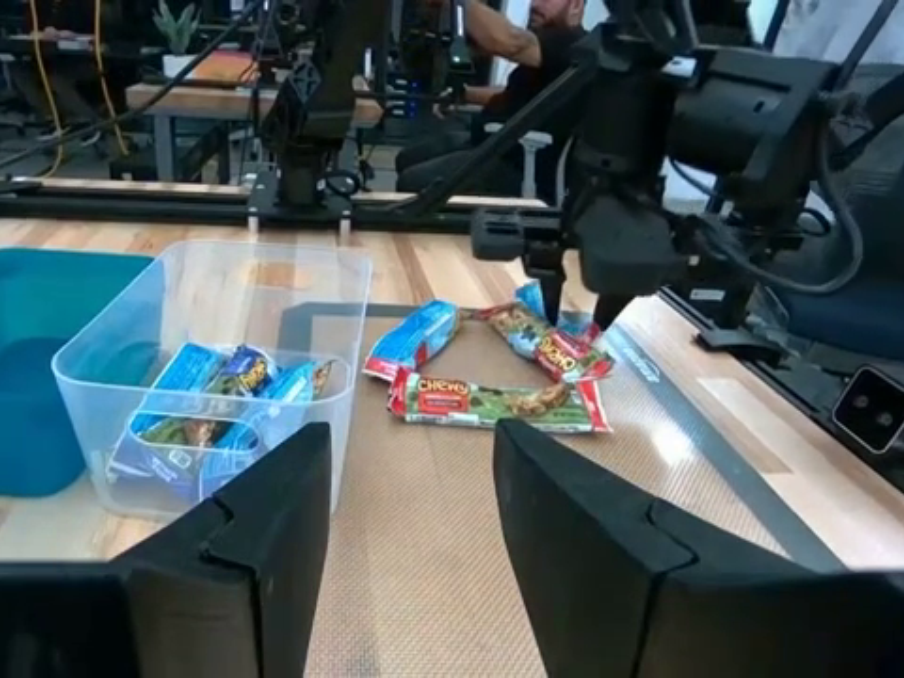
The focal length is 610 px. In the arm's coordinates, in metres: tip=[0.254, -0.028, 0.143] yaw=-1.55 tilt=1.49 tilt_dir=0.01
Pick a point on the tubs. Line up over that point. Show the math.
Tubs: at (202, 405)
Where the gripper would land: below the picture
Gap right in the picture ≈ -0.074 m
Gap up in the picture ≈ 0.136 m
Picture right, in the arm's axes = (cos(yaw), sin(yaw)) = (cos(-1.55), sin(-1.55)) = (0.021, -1.000)
Picture up, in the arm's axes = (-sin(yaw), cos(yaw)) = (1.000, 0.021)
Move = gap right × picture right + gap up × picture up = -0.074 × (0.021, -1.000) + 0.136 × (1.000, 0.021) = (0.134, 0.077) m
New position = tip + move = (0.254, -0.028) + (0.134, 0.077) = (0.388, 0.049) m
Length of the move = √(0.134² + 0.077²) = 0.155 m
Lined up before the move (within 0.02 m)? 0.155 ≥ 0.02, so no
